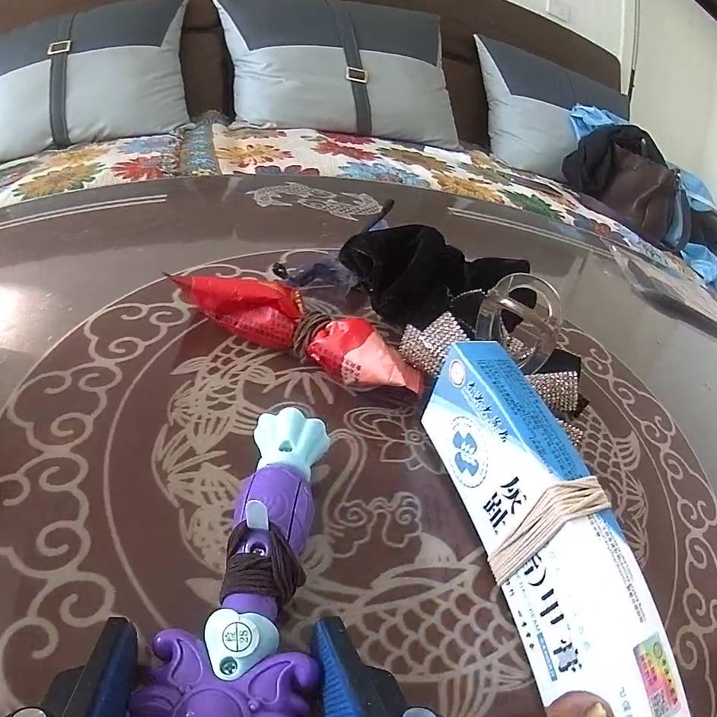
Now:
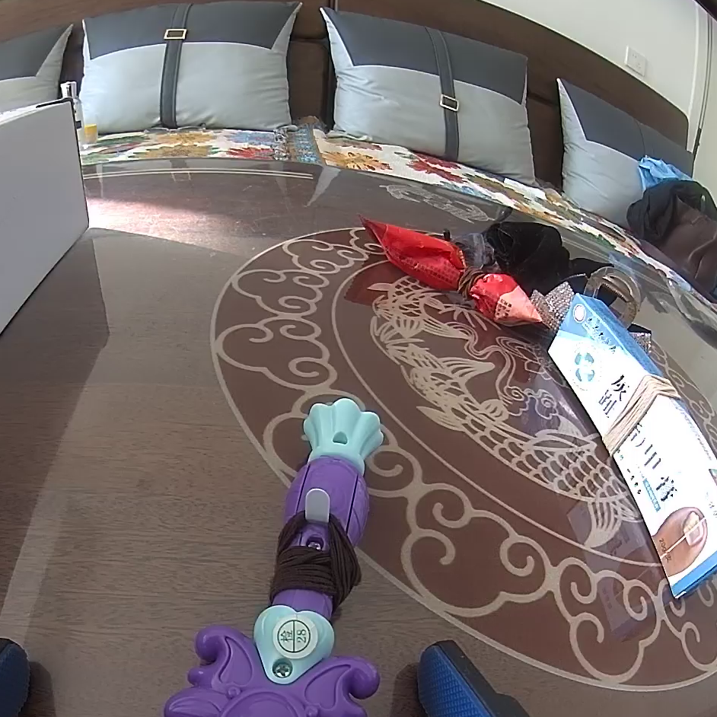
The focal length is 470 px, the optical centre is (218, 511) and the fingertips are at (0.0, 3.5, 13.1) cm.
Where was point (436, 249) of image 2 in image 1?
[259, 298]
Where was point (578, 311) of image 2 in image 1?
[456, 371]
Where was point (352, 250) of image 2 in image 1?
[171, 310]
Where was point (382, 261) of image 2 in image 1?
[204, 320]
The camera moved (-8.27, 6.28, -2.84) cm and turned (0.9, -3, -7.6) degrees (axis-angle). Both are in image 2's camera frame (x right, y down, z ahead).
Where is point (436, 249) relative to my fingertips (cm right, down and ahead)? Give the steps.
In image 1: (259, 298)
Lens distortion: too large to triangulate
Estimated depth: about 21.1 cm
Right of the camera: about 12.1 cm
Down from the camera: about -14.6 cm
From the fingertips = (right, down, depth) - fingertips = (12.1, -14.6, 21.1) - (0.0, 3.5, 13.1) = (12.1, -18.1, 8.0) cm
If I closed now, would that point be between the fingertips? no
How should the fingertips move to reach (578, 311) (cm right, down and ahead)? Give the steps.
In image 1: (456, 371)
Lens distortion: too large to triangulate
Estimated depth: about 16.1 cm
Right of the camera: about 17.4 cm
Down from the camera: about -9.6 cm
From the fingertips = (right, down, depth) - fingertips = (17.4, -9.6, 16.1) - (0.0, 3.5, 13.1) = (17.4, -13.1, 3.0) cm
If I closed now, would that point be between the fingertips? no
